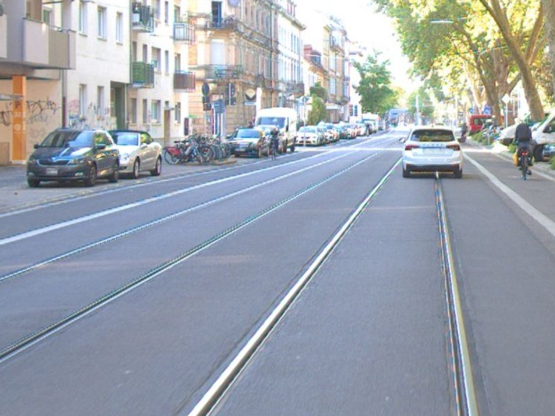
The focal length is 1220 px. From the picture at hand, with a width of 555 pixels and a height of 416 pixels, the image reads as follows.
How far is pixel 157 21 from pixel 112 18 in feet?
33.5

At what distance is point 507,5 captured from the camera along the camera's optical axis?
224 feet

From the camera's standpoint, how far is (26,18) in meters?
42.0

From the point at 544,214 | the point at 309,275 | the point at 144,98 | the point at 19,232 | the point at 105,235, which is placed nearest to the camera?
the point at 309,275

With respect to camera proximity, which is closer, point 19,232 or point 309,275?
point 309,275

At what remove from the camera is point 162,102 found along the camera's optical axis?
6926 cm

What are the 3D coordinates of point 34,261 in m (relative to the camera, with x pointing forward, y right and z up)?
(14.11, -2.67, -0.55)

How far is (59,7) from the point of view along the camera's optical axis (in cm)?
5056

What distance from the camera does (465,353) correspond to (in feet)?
26.7

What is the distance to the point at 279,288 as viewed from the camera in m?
11.2

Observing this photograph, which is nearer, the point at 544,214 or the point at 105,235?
the point at 105,235

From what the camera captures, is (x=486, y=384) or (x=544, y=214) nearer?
(x=486, y=384)

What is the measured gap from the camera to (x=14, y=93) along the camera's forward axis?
152 feet

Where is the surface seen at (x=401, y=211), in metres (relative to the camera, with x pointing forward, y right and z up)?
(20.18, 2.05, -0.06)

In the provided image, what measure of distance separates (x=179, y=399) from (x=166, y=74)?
63978 mm

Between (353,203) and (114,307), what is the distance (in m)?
12.2

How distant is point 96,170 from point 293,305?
2356 centimetres

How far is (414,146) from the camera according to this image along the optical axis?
33.5 metres

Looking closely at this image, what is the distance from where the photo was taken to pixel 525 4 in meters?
70.4

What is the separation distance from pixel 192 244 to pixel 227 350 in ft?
23.7

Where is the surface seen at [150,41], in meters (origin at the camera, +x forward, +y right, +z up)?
(66.19, -6.73, 8.51)

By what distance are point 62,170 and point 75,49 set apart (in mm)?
16203

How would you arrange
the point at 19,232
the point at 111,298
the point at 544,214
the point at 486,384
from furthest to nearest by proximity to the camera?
the point at 544,214, the point at 19,232, the point at 111,298, the point at 486,384
